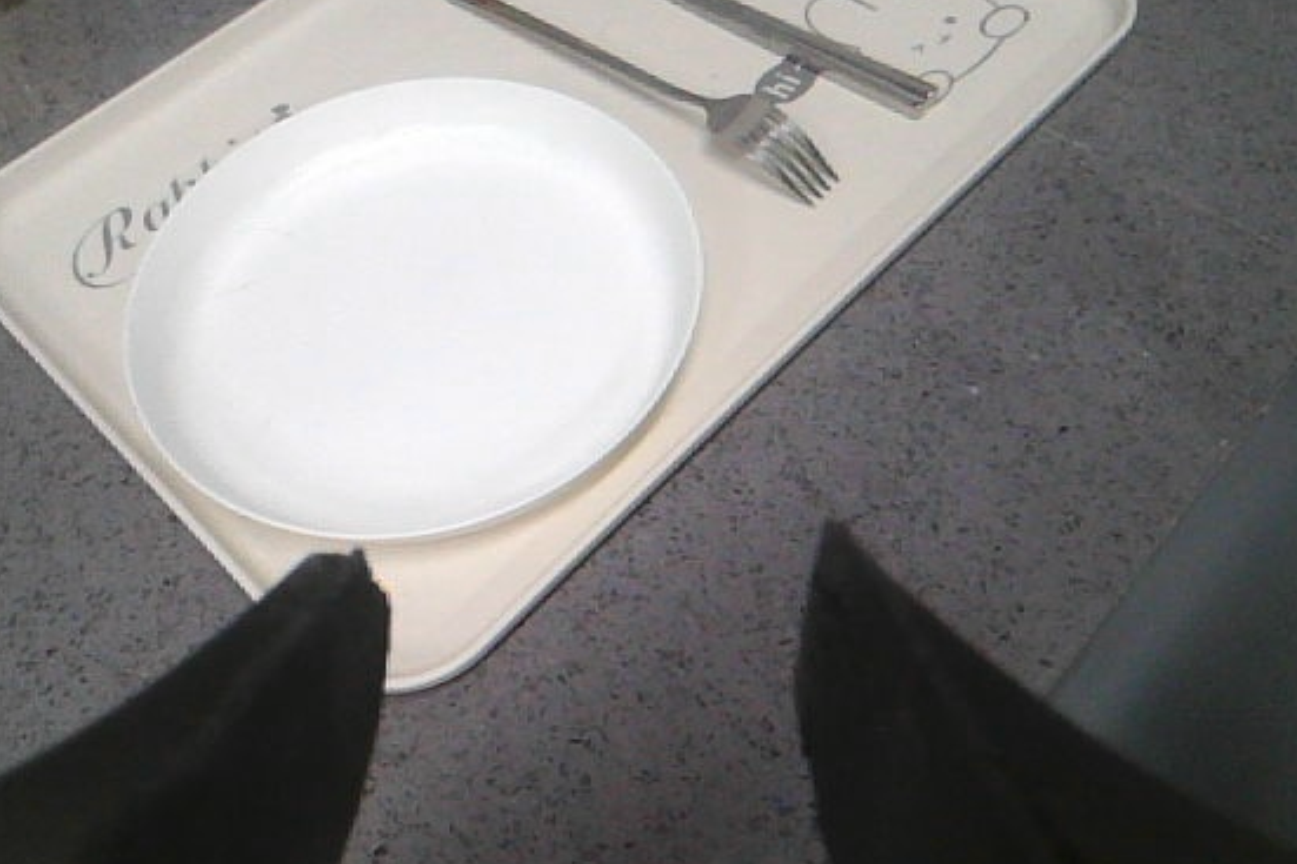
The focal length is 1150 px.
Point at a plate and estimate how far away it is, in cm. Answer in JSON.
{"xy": [415, 307], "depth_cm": 38.0}
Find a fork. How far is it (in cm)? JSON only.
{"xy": [749, 128], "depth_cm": 39.7}
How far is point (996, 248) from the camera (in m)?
0.377
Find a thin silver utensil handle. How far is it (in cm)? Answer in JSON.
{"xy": [869, 76], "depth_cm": 42.4}
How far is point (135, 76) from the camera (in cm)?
46.9
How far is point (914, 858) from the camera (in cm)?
9.2
